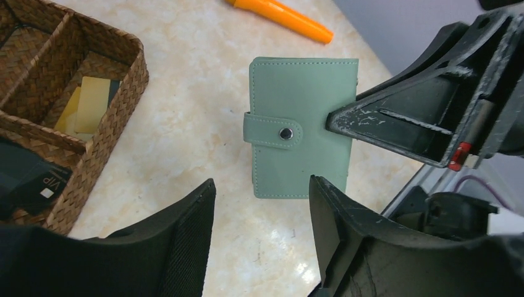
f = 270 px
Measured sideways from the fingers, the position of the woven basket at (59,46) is 10.2 inches to the left.
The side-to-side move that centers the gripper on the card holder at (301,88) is 1.0 inches to the right.
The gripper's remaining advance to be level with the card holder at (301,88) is 2.8 inches.
